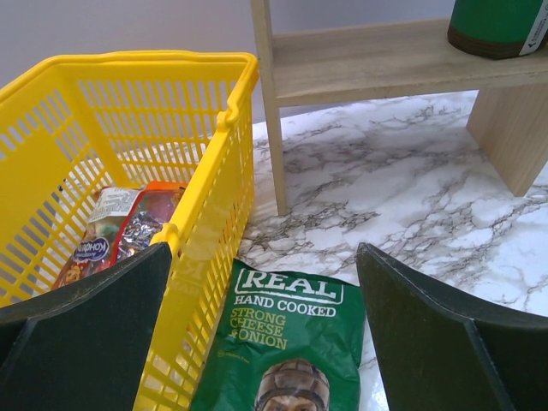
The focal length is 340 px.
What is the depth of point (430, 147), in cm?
63.8
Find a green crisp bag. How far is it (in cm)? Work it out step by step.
Position in the image: (286, 353)
Endpoints: (215, 335), (362, 345)
Apparent size = √((362 − 215)² + (345 − 335)²) = 147 px
True size ≈ 16.9 cm
Distance from the camera = focal length × true size / apparent size = 340 × 16.9 / 147 = 39.1 cm
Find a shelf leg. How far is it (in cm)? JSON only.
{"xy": [509, 117], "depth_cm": 52.7}
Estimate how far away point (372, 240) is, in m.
0.508
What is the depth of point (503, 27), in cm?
38.8
